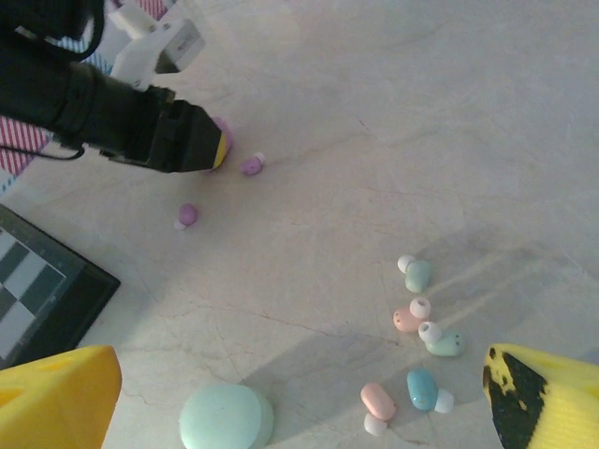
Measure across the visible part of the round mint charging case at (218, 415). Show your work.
Real size ≈ 6.1 cm
Edges: (180, 415), (273, 415)
Size in the image = 273 − 180 = 93 px
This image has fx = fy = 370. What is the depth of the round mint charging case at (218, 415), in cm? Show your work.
Distance from the camera = focal length × real size / size in the image = 370 × 6.1 / 93 = 24.3 cm
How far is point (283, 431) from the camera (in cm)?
23.0
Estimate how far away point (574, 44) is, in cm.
29.2
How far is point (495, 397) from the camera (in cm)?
8.9
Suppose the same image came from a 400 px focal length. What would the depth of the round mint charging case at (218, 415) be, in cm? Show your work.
Distance from the camera = focal length × real size / size in the image = 400 × 6.1 / 93 = 26.2 cm
